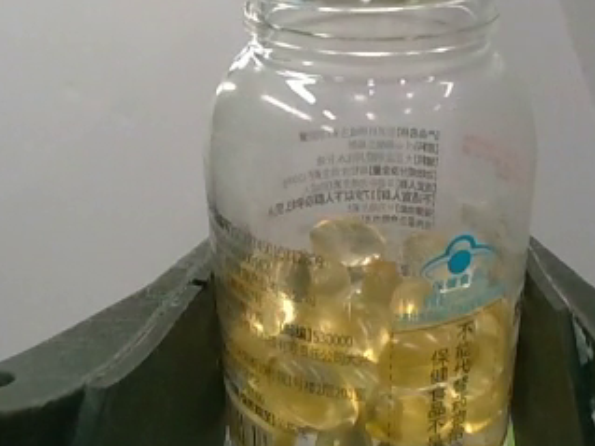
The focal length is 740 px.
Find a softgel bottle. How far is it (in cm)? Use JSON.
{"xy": [370, 152], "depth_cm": 9.7}
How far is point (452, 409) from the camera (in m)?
0.11
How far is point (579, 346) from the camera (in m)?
0.09
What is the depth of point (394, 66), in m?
0.10
